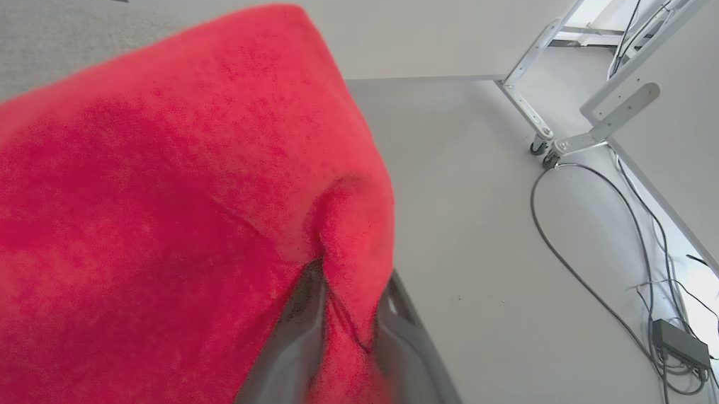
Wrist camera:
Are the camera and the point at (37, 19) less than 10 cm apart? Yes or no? no
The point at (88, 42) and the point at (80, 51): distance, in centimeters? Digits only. 1.0
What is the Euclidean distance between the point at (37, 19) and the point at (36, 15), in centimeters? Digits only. 0.5
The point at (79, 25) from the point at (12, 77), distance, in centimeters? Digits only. 5.9
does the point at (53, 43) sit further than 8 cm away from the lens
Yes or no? yes
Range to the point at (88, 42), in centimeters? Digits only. 19.5
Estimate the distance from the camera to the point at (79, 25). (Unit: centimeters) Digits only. 20.0
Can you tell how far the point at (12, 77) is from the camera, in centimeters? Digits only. 16.3
